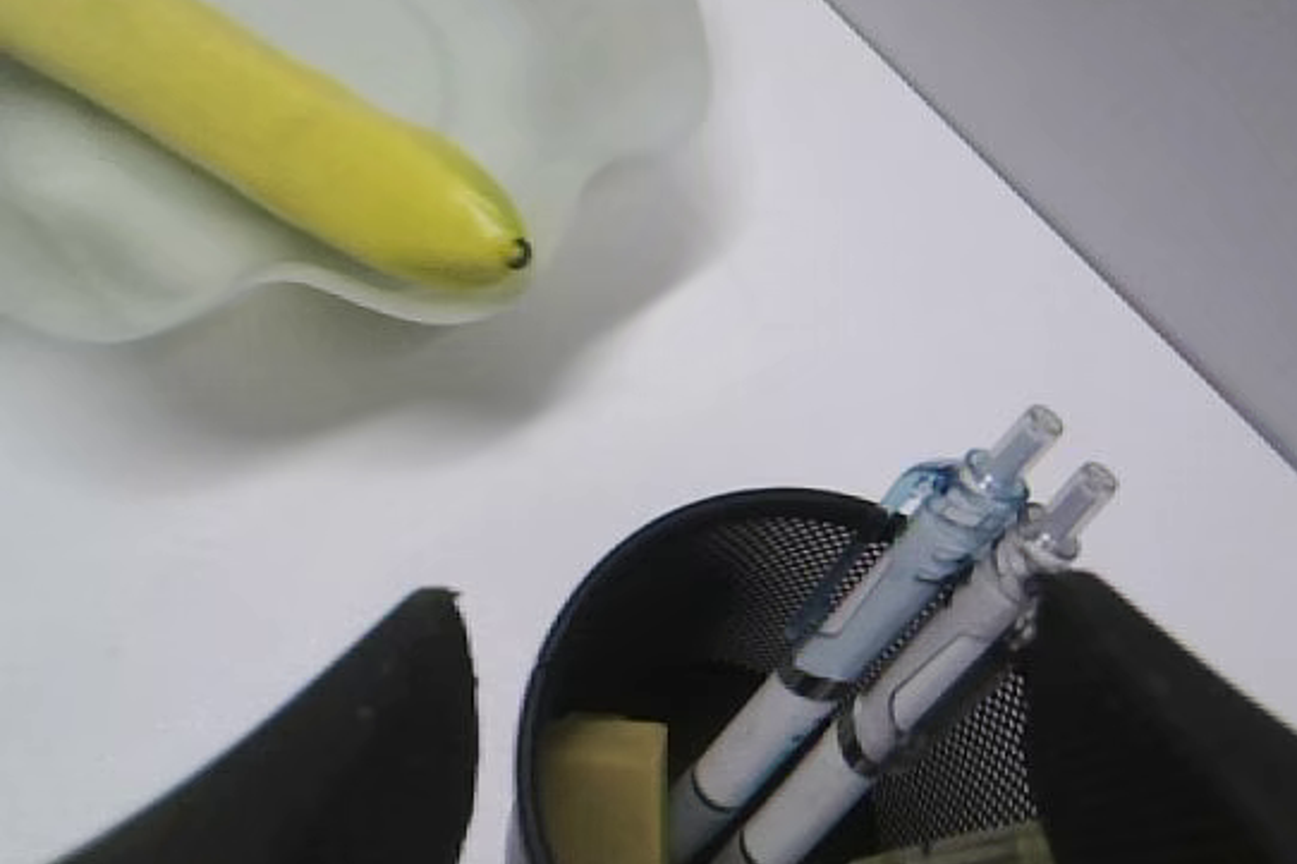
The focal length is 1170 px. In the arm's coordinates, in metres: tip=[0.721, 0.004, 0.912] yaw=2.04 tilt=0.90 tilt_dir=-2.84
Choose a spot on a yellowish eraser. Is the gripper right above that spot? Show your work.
Yellowish eraser: at (604, 810)
Going straight down, the gripper lands at: (652, 789)
Error right in the picture ≈ -0.007 m
Error up in the picture ≈ -0.002 m
Picture right, in the arm's axes = (cos(yaw), sin(yaw)) = (cos(2.04), sin(2.04)) = (-0.452, 0.892)
Picture up, in the arm's axes = (-sin(yaw), cos(yaw)) = (-0.892, -0.452)
Move = error right × picture right + error up × picture up = -0.007 × (-0.452, 0.892) + (-0.002) × (-0.892, -0.452) = (0.005, -0.005) m
New position = tip + move = (0.721, 0.004) + (0.005, -0.005) = (0.726, -0.001) m
Distance to move = √(0.005² + (-0.005)²) = 0.007 m
Lined up (within 0.02 m)? 0.007 < 0.02, so yes
